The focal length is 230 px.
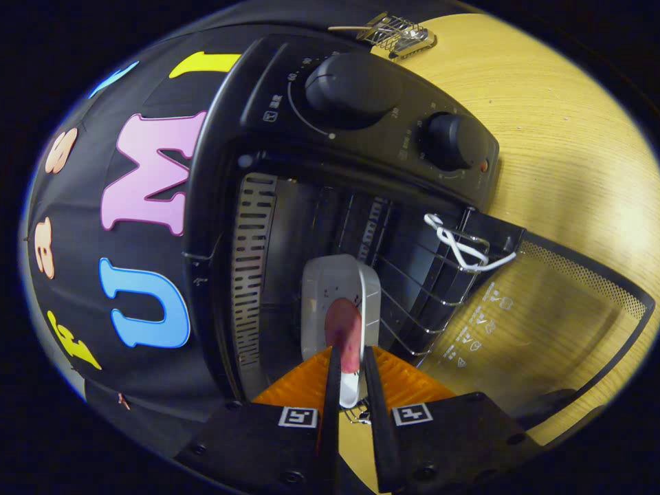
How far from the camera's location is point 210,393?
0.588 m

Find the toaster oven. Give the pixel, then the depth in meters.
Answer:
(346, 158), 0.089 meters

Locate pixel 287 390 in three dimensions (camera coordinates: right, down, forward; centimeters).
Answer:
(-2.1, 7.3, 8.1)

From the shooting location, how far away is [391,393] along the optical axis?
0.250 feet

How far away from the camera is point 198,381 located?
56.9cm

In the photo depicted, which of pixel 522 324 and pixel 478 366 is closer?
pixel 522 324

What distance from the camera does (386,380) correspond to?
0.089 metres

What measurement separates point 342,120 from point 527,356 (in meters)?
0.199

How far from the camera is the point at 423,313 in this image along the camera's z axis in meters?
0.160

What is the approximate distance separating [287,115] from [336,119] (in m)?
0.019

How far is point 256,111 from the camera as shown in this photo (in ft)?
0.221

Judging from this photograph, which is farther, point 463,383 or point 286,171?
point 463,383

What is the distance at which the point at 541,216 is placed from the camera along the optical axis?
0.344 feet

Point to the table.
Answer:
(566, 151)

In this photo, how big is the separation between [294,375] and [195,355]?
0.719m

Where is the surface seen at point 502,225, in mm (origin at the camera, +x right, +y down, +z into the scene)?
(103, -17, 107)

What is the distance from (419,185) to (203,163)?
103 millimetres

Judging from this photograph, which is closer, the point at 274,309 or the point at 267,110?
the point at 267,110

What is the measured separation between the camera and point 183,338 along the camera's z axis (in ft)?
1.789

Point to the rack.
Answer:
(421,295)
